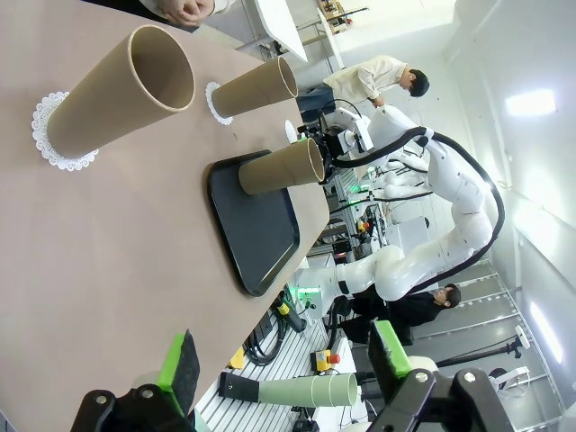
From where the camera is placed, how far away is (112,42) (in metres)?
0.375

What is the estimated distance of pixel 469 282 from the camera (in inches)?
156.34

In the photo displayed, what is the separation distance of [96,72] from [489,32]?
4144 mm

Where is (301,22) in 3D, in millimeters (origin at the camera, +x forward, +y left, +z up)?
(3719, -261, 2611)

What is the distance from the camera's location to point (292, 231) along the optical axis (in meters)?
0.921

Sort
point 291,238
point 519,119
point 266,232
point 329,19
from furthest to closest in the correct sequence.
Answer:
point 329,19 > point 519,119 > point 291,238 > point 266,232

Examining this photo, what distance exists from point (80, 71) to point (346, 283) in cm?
105.2

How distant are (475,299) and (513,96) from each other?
2577 mm

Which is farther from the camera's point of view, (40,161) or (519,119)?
(519,119)

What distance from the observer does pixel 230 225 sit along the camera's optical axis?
1.979 ft

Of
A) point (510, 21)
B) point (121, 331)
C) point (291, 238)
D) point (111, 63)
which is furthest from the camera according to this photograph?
point (510, 21)

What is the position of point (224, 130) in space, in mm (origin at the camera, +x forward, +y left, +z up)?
(678, 124, 198)

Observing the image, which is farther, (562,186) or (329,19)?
(329,19)

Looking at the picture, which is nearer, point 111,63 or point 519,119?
point 111,63

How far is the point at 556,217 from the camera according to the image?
248.4 centimetres

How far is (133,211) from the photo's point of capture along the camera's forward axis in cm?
37.9

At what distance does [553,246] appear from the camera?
259.9 cm

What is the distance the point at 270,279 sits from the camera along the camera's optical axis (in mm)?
695

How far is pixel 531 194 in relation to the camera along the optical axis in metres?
2.913

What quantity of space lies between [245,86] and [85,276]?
456 millimetres

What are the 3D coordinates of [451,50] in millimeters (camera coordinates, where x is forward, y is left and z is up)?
(3795, -2427, 2466)

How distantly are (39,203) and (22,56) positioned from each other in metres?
0.166

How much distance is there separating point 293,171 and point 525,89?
3.391 metres
